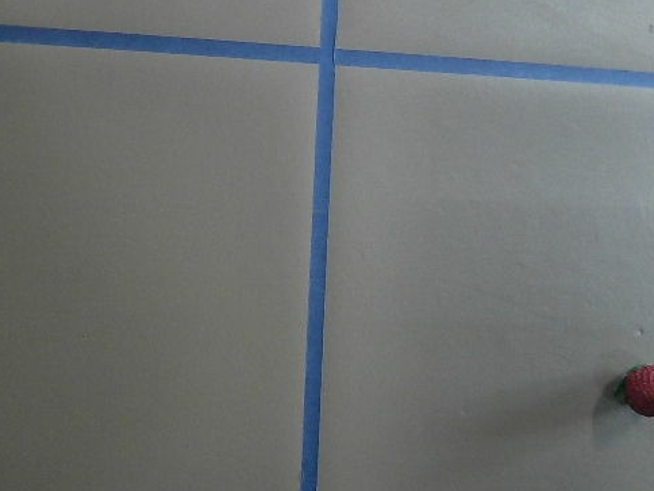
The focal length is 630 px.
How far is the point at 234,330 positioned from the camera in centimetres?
36.9

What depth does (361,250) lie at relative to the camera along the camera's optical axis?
1.250ft

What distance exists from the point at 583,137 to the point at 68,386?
0.346 m

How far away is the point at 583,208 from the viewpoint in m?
0.402

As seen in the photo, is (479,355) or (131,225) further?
(479,355)

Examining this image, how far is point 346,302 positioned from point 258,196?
3.24 inches

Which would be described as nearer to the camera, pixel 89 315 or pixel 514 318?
pixel 89 315

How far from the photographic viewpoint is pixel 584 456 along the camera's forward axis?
399mm

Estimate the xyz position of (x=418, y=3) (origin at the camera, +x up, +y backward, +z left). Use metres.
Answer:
(0.147, -0.389, -0.055)

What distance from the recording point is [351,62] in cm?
38.2

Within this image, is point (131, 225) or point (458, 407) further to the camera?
point (458, 407)

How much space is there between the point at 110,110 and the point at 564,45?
0.280m

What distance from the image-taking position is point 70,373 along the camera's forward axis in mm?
354

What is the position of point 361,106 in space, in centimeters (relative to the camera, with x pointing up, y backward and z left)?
(8.4, -38.3, -2.1)

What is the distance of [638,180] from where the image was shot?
0.408 meters

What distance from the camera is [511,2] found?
1.305ft

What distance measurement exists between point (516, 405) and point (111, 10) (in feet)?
1.112

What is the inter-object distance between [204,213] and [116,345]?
3.64 inches

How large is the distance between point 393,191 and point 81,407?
0.734ft

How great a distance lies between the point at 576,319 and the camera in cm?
40.0

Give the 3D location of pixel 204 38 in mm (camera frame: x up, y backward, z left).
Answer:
(122, -369, 72)
